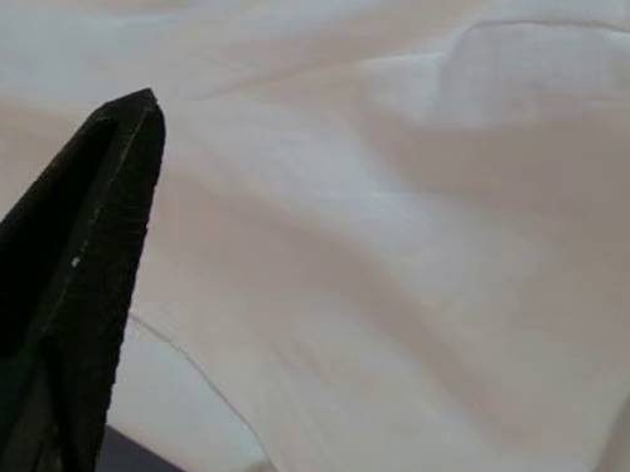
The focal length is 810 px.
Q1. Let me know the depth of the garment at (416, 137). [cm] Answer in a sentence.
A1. Looking through the camera, the garment at (416, 137) is about 21.0 centimetres away.

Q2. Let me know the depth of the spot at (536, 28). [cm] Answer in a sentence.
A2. Looking through the camera, the spot at (536, 28) is about 17.8 centimetres away.

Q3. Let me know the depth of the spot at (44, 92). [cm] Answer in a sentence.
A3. Looking through the camera, the spot at (44, 92) is about 30.2 centimetres away.

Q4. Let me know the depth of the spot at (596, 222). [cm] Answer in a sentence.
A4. Looking through the camera, the spot at (596, 222) is about 18.7 centimetres away.

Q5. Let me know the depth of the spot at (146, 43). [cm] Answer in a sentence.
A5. Looking through the camera, the spot at (146, 43) is about 27.4 centimetres away.

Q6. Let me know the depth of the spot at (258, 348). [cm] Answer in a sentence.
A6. Looking through the camera, the spot at (258, 348) is about 27.6 centimetres away.

